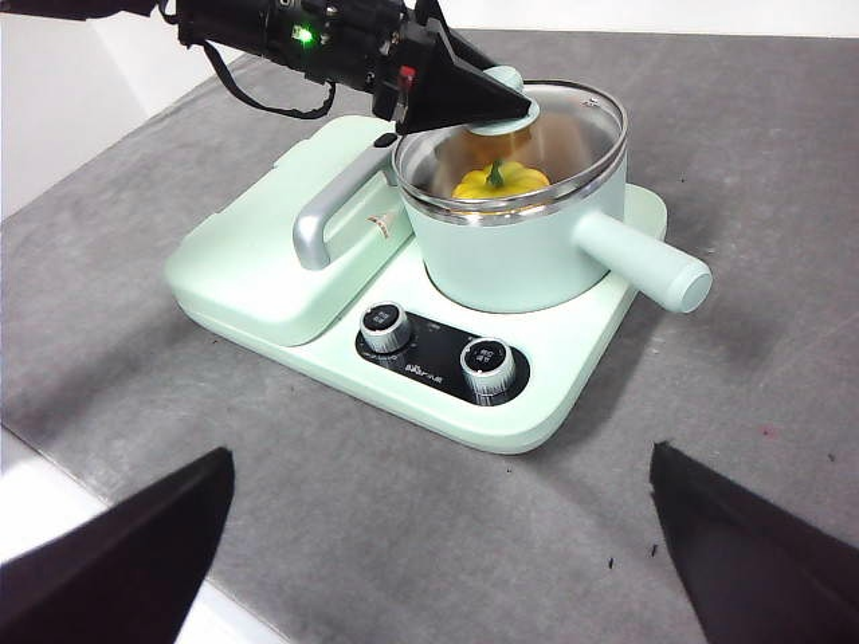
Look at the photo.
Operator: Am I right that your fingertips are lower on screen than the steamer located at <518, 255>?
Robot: yes
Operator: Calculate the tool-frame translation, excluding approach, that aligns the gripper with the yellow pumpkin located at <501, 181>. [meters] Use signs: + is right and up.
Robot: [0.045, 0.006]
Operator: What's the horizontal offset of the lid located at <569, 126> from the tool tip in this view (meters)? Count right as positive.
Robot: 0.091
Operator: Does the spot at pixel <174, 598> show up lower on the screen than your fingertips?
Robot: yes
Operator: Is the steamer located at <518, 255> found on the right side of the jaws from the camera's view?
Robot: yes
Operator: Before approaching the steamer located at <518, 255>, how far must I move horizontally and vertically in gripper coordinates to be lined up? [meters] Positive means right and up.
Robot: [0.049, -0.028]
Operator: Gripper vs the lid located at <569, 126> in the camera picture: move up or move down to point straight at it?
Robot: up
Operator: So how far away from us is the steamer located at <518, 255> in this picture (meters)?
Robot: 0.382
